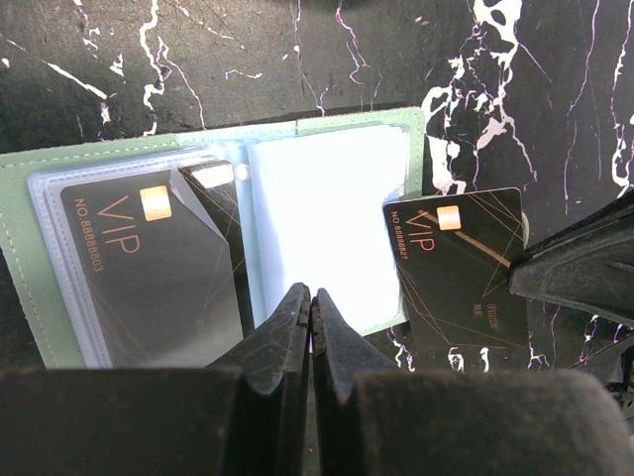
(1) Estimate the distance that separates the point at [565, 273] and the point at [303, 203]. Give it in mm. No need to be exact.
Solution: 107 mm
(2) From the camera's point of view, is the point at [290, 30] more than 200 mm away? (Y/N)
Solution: N
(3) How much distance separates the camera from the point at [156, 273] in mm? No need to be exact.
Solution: 149 mm
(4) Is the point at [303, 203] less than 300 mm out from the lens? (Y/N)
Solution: Y
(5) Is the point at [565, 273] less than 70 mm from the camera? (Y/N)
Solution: N
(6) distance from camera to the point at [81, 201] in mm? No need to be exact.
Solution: 133 mm
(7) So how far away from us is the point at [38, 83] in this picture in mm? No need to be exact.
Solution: 127 mm
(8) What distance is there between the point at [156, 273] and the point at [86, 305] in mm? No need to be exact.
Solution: 25 mm
